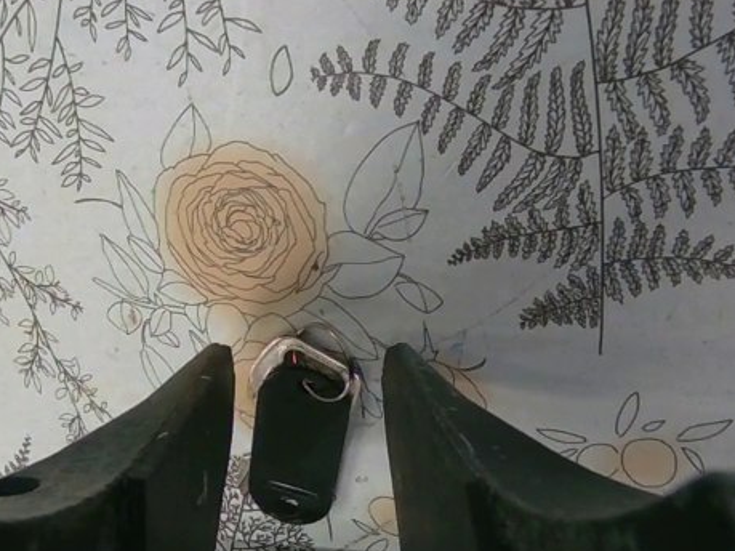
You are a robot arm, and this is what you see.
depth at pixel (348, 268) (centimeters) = 15
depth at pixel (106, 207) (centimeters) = 15
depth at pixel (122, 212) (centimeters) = 15
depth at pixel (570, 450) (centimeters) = 15
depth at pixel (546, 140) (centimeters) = 13
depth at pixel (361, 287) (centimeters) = 15
